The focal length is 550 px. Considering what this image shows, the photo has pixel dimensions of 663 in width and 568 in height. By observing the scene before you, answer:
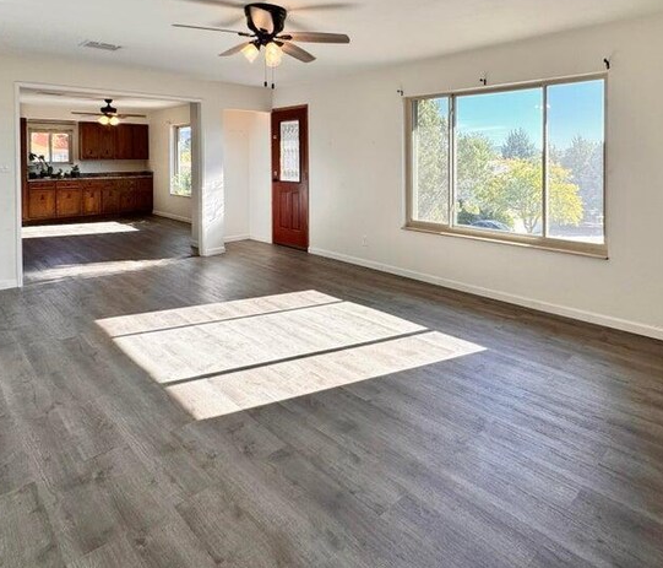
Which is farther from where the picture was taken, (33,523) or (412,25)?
(412,25)

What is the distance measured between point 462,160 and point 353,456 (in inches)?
172

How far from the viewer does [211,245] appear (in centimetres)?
822

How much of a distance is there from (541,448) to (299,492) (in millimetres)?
1262

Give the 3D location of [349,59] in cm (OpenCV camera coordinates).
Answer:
(20, -252, 620)

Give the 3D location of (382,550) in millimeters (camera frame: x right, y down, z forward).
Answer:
(188, 976, 1980)

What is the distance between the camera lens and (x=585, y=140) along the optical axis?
496 cm

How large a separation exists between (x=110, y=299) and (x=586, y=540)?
15.9 ft

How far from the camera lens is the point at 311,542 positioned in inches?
79.3

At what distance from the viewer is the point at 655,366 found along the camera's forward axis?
3.94 meters

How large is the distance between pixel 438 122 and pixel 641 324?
3.09m

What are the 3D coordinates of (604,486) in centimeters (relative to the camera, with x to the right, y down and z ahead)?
(120, 89, 241)

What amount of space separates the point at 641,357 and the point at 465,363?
1360mm

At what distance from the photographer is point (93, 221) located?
38.8ft

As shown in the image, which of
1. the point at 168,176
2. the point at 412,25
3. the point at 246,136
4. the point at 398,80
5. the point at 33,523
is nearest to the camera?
the point at 33,523

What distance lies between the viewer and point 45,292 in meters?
5.83

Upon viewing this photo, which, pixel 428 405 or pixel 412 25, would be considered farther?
pixel 412 25

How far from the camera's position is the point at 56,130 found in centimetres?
1242

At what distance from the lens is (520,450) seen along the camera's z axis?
2.73m

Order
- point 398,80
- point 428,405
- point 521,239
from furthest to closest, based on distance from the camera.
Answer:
point 398,80 → point 521,239 → point 428,405

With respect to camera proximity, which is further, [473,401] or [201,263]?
[201,263]

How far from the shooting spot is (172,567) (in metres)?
1.86

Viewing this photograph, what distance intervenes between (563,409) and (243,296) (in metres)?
3.56
